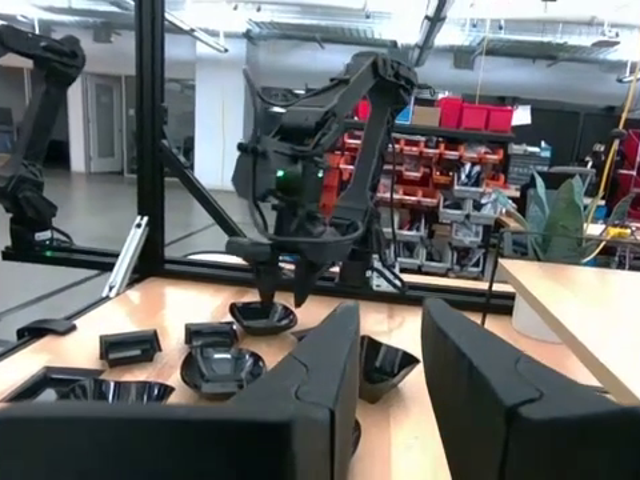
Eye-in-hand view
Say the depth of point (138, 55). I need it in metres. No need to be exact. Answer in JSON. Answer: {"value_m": 0.71}
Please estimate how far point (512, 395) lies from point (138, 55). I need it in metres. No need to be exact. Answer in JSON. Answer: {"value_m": 0.80}
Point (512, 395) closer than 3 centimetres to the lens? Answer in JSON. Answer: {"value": false}
